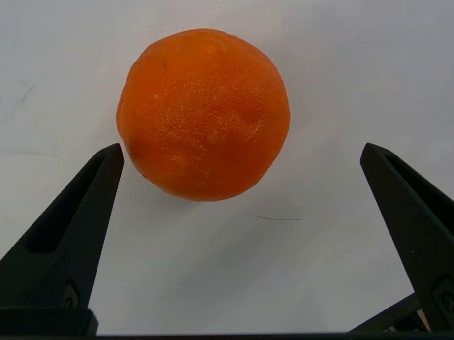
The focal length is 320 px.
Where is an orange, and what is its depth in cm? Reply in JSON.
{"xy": [203, 114], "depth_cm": 11.1}
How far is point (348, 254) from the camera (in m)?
0.216
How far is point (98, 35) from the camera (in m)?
0.167
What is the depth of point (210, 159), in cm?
11.6
